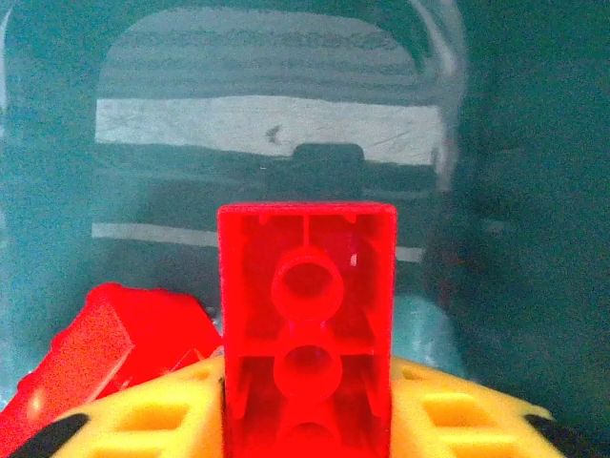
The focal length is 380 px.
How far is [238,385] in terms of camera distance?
2.91 inches

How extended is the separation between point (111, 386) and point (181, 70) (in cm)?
8.7

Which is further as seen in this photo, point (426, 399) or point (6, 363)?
point (6, 363)

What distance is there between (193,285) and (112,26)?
7.9 centimetres

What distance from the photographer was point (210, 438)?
0.064 m

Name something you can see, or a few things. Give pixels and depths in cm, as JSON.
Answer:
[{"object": "red brick", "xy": [305, 315], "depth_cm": 7.5}]

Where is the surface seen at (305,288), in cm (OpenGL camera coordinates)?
(0.0, -1.2, -7.9)

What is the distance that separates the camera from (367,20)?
0.105 meters

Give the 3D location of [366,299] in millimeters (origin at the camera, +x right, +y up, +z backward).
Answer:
(13, -14, -78)

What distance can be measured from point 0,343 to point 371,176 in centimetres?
13.0

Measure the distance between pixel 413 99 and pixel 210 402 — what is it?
9.4 centimetres

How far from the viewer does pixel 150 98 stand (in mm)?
109

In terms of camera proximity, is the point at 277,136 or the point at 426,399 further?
the point at 277,136

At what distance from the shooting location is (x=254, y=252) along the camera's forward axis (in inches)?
3.01

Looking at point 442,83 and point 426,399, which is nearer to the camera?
point 426,399

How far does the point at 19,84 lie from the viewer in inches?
4.35

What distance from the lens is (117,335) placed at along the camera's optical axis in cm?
8.9

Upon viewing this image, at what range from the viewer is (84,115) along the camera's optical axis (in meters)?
0.111
